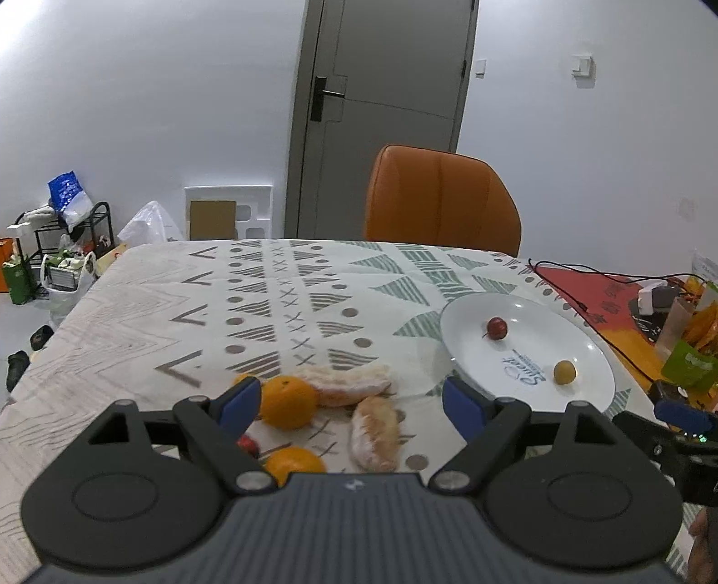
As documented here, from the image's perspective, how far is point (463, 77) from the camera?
4.945 ft

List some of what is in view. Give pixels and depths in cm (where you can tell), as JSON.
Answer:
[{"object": "green snack box", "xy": [689, 357]}, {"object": "small yellow fruit", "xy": [564, 372], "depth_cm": 30.4}, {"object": "white plate", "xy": [585, 362], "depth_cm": 31.7}, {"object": "small red fruit", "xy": [497, 328], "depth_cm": 35.5}, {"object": "orange chair", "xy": [441, 203], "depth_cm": 86.6}]

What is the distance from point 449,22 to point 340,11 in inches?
23.14

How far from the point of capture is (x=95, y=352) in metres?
0.252

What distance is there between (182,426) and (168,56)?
1.806m

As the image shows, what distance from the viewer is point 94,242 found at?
1.319m

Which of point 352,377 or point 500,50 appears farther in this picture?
point 500,50

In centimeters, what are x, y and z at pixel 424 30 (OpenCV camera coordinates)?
(34.3, -136.0, 134.5)

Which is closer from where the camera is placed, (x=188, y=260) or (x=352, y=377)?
(x=352, y=377)

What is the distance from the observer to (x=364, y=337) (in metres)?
0.345

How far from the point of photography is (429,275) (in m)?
0.484

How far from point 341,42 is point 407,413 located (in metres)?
1.686

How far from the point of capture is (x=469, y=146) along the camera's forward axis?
1591 millimetres

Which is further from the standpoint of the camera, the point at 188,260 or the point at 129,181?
the point at 129,181

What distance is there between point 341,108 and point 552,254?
117.5 centimetres

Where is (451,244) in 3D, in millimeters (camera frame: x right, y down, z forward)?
(255, -132, 899)

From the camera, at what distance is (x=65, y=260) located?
1.151 metres

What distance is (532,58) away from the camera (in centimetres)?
102.2
